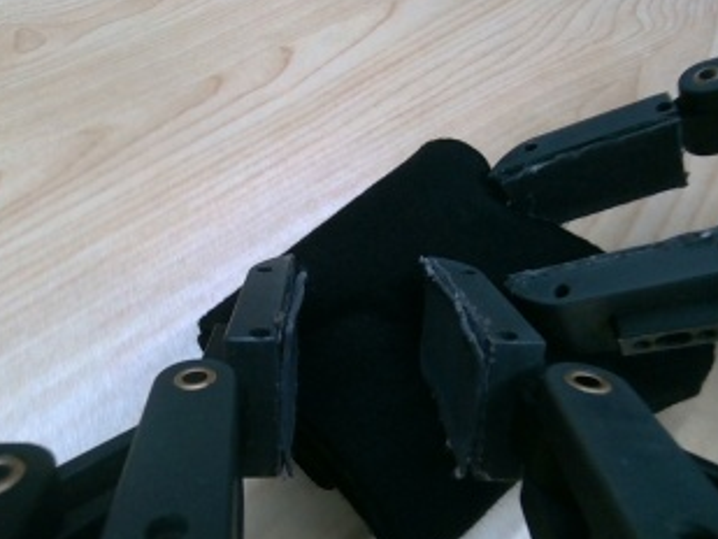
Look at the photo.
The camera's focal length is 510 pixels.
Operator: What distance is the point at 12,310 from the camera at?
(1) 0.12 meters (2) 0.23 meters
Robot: (1) 0.12 meters
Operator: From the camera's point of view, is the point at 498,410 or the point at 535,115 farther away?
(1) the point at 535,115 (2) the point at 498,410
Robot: (1) the point at 535,115
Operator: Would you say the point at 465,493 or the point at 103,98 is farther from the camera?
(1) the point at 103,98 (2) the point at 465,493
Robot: (1) the point at 103,98
